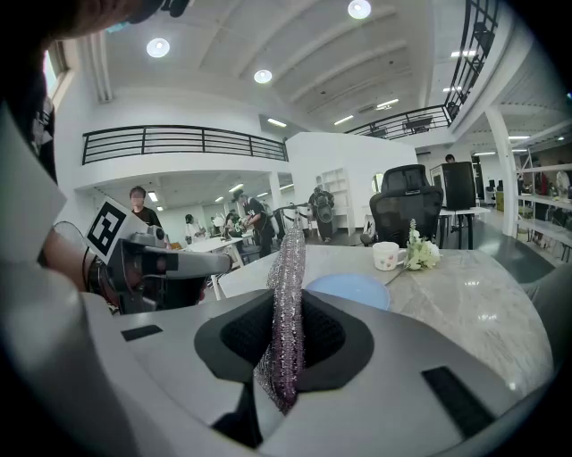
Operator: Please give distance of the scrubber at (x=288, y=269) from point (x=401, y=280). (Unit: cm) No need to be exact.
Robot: 48
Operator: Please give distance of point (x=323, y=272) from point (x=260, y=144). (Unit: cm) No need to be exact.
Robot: 463
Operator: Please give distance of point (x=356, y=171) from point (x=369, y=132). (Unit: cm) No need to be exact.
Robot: 215
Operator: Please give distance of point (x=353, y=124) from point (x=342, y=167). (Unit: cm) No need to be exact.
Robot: 249
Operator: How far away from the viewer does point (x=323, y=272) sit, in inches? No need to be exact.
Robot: 22
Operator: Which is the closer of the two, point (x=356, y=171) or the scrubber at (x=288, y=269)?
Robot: scrubber at (x=288, y=269)
